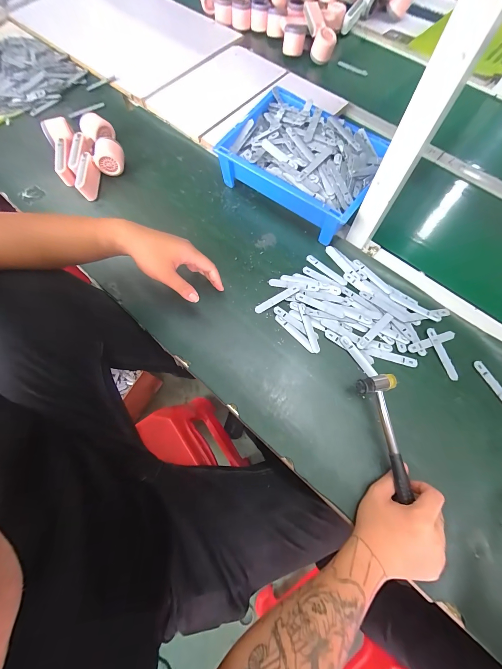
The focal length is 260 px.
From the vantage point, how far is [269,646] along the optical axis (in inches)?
10.91

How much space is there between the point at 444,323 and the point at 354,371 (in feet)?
0.627

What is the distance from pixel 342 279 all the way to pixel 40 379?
0.539m

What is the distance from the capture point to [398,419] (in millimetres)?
430

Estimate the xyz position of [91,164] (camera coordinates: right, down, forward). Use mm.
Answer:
(-365, -388, 595)

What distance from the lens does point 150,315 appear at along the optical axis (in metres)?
0.489

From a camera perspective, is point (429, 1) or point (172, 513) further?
point (429, 1)

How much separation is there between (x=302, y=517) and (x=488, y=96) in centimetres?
114.8

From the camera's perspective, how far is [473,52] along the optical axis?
259 millimetres

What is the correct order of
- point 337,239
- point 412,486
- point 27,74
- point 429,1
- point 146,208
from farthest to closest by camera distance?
point 429,1
point 27,74
point 146,208
point 337,239
point 412,486

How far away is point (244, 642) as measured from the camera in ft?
0.950

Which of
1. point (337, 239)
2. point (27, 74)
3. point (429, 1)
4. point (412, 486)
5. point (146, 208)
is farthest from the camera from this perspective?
point (429, 1)

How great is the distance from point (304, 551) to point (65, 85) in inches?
50.19

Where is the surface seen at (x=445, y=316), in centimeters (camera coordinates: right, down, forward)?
(35.6, -3.2, 47.6)

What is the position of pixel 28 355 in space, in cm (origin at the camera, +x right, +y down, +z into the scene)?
(-32.7, 3.1, 38.1)

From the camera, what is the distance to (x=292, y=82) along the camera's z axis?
721 millimetres

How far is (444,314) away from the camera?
47.8 cm

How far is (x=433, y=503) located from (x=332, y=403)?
17.3 centimetres

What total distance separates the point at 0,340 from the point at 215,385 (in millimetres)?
309

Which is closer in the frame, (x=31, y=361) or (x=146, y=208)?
(x=31, y=361)

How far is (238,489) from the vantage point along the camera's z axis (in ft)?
1.619

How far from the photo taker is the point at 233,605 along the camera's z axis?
40.4cm

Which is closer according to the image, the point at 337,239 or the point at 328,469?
the point at 328,469
